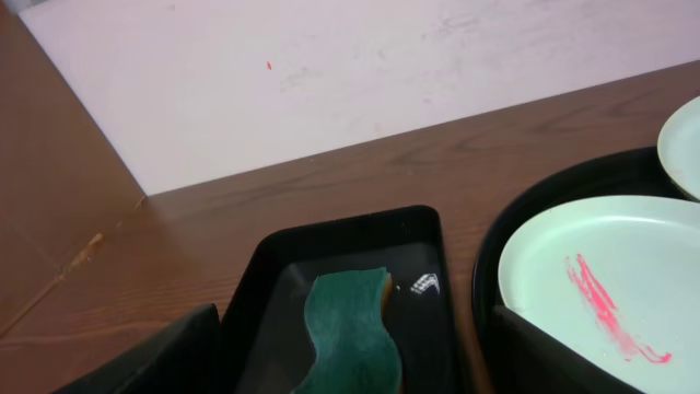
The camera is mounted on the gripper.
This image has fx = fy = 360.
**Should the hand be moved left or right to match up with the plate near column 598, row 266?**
right

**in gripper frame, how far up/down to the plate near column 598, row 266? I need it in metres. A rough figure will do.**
down: 0.09 metres

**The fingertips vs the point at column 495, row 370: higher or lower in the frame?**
higher

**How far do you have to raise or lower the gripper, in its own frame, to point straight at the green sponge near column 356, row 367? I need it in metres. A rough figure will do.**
down: 0.13 metres

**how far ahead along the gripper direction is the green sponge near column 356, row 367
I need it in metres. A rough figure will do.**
around 0.09 metres

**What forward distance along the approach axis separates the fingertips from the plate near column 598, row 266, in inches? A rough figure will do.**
around 6 inches

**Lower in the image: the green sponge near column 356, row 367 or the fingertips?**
the green sponge near column 356, row 367

